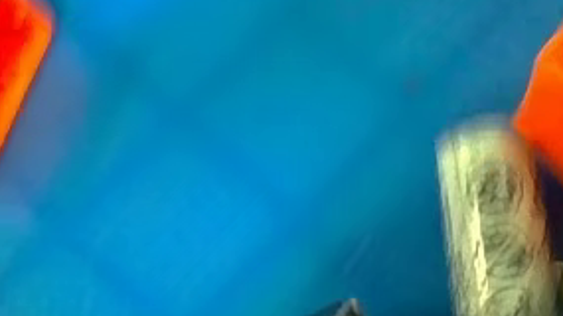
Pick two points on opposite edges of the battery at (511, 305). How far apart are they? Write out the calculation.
True size ≈ 1.5 cm
Edge pixels: (454, 313), (556, 299)
Size in pixels = √((556 − 454)² + (313 − 299)²) = 103 px
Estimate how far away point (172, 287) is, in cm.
12.7
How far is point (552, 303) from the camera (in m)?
0.11
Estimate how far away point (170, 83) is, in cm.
13.5
